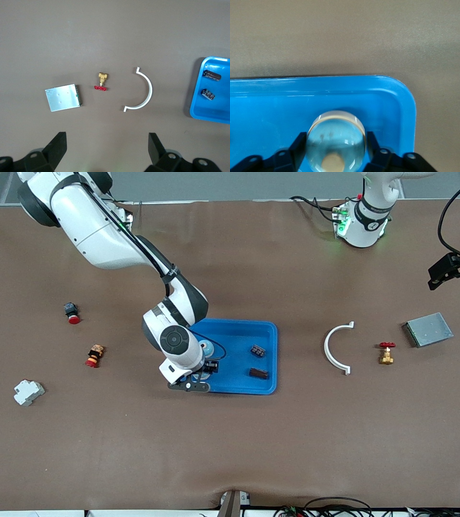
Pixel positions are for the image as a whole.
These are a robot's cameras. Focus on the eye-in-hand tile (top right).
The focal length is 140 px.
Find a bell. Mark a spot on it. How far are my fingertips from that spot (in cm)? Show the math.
Where the fingertips would meet: pixel (336, 137), depth ≈ 16.4 cm
Bell: pixel (336, 137), depth ≈ 12.3 cm
Forward = object depth - fingertip depth = 12.3 - 16.4 = -4.1 cm
Right of the fingertips ≈ 0.3 cm
Down from the fingertips ≈ -1.4 cm
Total distance = √(forward² + right² + down²) = √((-4.1)² + 0.3² + (-1.4)²) = 4.3 cm
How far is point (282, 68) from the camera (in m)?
0.163
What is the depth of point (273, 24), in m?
0.154
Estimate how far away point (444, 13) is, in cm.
14.3
